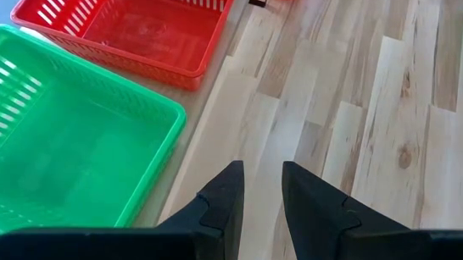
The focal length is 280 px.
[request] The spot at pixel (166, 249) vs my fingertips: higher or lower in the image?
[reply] lower
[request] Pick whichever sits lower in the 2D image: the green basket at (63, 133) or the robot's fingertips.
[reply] the robot's fingertips
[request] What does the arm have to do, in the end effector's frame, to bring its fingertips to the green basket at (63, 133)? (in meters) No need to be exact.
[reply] left: 0.16 m, then down: 0.03 m, then forward: 0.11 m
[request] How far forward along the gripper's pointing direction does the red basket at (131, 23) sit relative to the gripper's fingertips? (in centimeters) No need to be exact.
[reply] 20 cm
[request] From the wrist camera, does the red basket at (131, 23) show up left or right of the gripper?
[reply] left
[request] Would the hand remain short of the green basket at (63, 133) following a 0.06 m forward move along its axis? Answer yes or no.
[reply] yes
